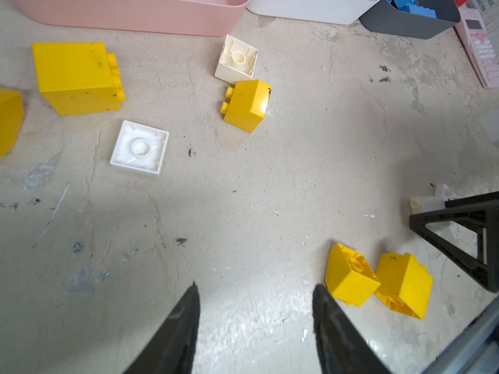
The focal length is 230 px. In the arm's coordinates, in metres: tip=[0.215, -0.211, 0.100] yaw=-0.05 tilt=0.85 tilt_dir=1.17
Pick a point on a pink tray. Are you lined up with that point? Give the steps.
Pink tray: at (171, 1)
Going straight down, the gripper lands at: (211, 273)
Error right in the picture ≈ -0.050 m
Error up in the picture ≈ 0.183 m
Picture right, in the arm's axes = (cos(yaw), sin(yaw)) = (cos(-0.05), sin(-0.05)) = (0.999, -0.050)
Picture up, in the arm's axes = (-sin(yaw), cos(yaw)) = (0.050, 0.999)
Move = error right * picture right + error up * picture up = -0.050 * (0.999, -0.050) + 0.183 * (0.050, 0.999) = (-0.041, 0.185) m
New position = tip + move = (0.215, -0.211) + (-0.041, 0.185) = (0.174, -0.026) m
Length of the move = sqrt((-0.041)^2 + 0.185^2) = 0.189 m
Lined up (within 0.02 m)? 0.189 >= 0.02, so no
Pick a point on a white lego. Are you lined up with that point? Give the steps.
White lego: at (139, 150)
Going straight down, the gripper lands at: (211, 273)
Error right in the picture ≈ -0.060 m
Error up in the picture ≈ 0.081 m
Picture right, in the arm's axes = (cos(yaw), sin(yaw)) = (cos(-0.05), sin(-0.05)) = (0.999, -0.050)
Picture up, in the arm's axes = (-sin(yaw), cos(yaw)) = (0.050, 0.999)
Move = error right * picture right + error up * picture up = -0.060 * (0.999, -0.050) + 0.081 * (0.050, 0.999) = (-0.056, 0.084) m
New position = tip + move = (0.215, -0.211) + (-0.056, 0.084) = (0.159, -0.127) m
Length of the move = sqrt((-0.056)^2 + 0.084^2) = 0.101 m
Lined up (within 0.02 m)? 0.101 >= 0.02, so no
